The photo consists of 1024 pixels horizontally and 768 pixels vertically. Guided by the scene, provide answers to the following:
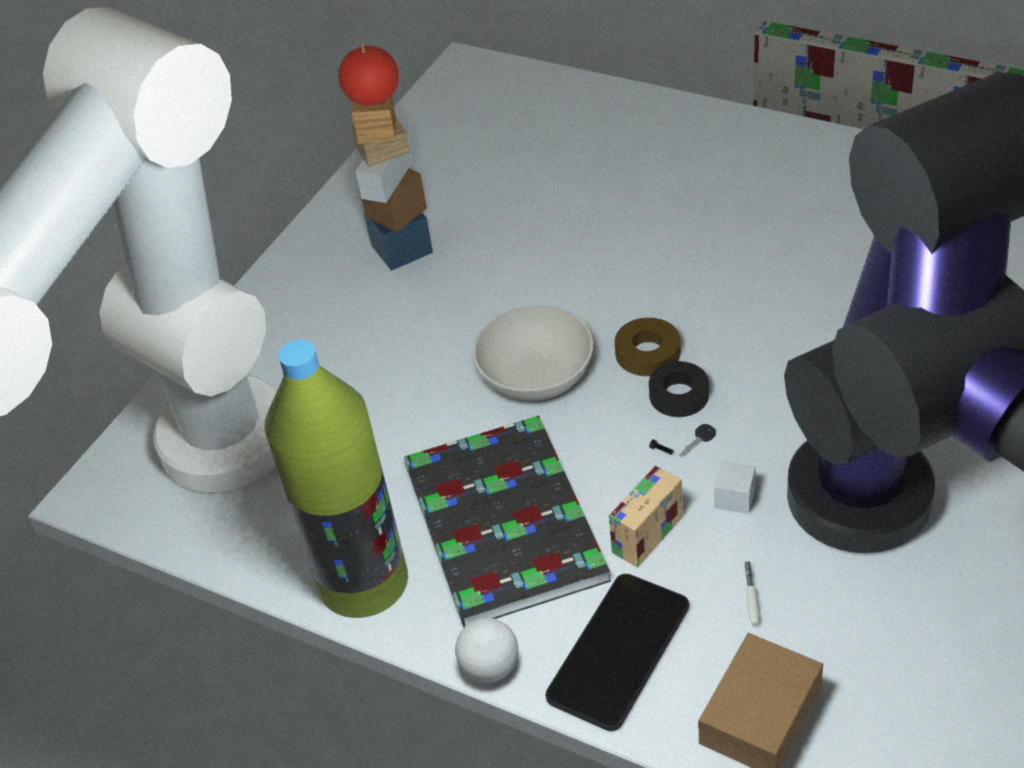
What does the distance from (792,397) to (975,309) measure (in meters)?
0.324

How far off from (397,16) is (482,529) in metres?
2.591

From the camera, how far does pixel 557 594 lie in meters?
1.387

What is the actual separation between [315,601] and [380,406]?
0.830 ft

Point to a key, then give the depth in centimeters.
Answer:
(700, 436), 150.4 centimeters

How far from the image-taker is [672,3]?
3.689 meters

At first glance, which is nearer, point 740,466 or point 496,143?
point 740,466

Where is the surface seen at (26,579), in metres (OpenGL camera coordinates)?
(-0.861, -0.347, -2.633)

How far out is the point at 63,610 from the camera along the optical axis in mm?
2578

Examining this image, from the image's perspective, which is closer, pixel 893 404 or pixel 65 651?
pixel 893 404

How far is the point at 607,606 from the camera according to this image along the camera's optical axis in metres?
1.367

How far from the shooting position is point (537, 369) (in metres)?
1.592

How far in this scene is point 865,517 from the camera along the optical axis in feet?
4.508

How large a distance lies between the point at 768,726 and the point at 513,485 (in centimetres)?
36.6

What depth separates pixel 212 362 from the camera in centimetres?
140.8

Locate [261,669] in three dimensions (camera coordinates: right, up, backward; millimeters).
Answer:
(-414, -471, -2452)

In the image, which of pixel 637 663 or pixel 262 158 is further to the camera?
pixel 262 158

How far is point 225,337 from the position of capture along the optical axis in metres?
1.409
